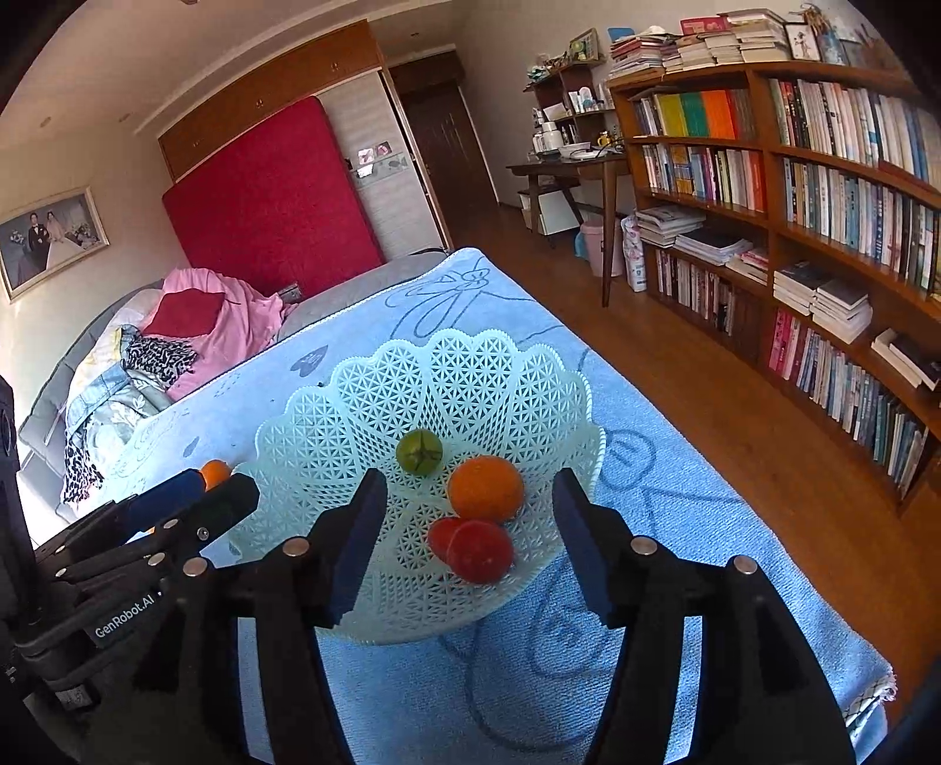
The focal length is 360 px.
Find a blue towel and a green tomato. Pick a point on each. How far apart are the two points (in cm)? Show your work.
Blue towel: at (514, 686), depth ≈ 11.3 cm
Green tomato: at (419, 450), depth ≈ 21.3 cm
Offset in the image plane ≈ 10.1 cm
Depth offset = 21.3 - 11.3 = 10.0 cm
Straight-line distance = sqrt(offset in the image plane^2 + depth offset^2) = sqrt(10.1^2 + 10.0^2) = 14.2 cm
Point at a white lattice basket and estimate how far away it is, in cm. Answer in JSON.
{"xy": [488, 396], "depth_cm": 24.9}
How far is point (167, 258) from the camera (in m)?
2.249
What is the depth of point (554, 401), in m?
0.205
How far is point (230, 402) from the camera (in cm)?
45.7
